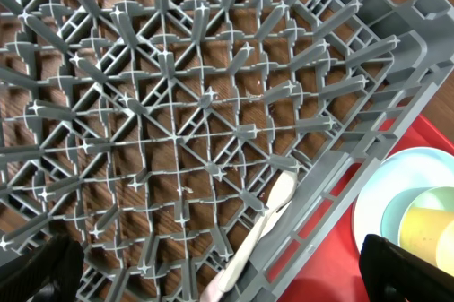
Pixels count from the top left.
gripper line-up move for the grey rack near x=409, y=38	right by 214 millimeters, then up by 39 millimeters
sideways move to the red tray near x=327, y=285	right by 137 millimeters
Image-frame vertical shift to point the fingers at the red tray near x=327, y=285	down
the grey rack near x=409, y=38 distance along gripper axis	280 millimeters
fingertips to the red tray near x=327, y=285 along approach axis	187 millimeters
